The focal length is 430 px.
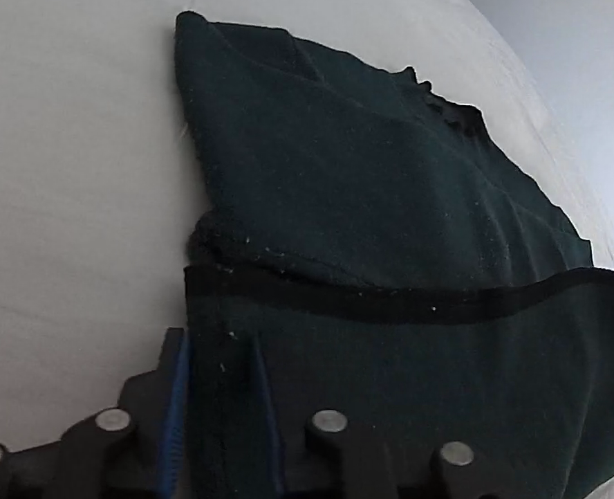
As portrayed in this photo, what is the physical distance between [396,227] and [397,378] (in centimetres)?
7.8

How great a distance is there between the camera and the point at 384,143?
0.24 m

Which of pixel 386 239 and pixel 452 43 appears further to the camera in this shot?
pixel 452 43

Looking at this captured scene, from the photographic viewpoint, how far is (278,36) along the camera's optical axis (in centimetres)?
23.7

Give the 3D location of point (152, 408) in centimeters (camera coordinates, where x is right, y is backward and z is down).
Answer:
(-3.1, -7.9, 3.4)

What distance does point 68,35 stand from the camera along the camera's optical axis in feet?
0.55

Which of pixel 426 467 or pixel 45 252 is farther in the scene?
pixel 45 252

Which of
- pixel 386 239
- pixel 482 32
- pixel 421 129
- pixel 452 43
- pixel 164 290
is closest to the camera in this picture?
pixel 164 290

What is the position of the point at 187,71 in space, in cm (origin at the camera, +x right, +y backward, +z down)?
(-5.6, -18.7, -8.7)

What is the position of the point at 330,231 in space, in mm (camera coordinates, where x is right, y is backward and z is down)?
(10, -178, -7)

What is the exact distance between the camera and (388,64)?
14.95 inches

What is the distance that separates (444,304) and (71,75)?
20.5 cm

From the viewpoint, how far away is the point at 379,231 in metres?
0.20

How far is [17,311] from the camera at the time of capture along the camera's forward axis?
105 mm

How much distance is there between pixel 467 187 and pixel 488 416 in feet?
0.51

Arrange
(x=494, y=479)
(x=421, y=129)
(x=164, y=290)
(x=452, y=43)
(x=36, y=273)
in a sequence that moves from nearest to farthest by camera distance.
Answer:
(x=494, y=479) < (x=36, y=273) < (x=164, y=290) < (x=421, y=129) < (x=452, y=43)

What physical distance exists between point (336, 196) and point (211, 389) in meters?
0.11

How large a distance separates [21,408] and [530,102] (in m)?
0.95

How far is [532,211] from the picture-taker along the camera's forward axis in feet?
1.26

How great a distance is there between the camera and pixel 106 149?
152mm

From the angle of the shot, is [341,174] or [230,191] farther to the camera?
[341,174]

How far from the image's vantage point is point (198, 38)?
20.0 cm

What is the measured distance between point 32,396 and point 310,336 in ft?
0.31
